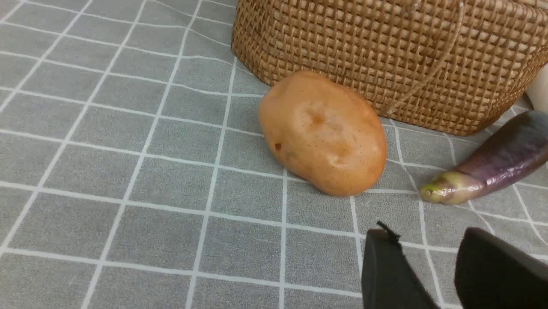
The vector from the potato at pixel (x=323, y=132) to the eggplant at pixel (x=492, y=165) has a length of 14.7 centimetres.
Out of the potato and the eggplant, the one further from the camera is the eggplant.
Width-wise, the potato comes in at 9.3 centimetres.
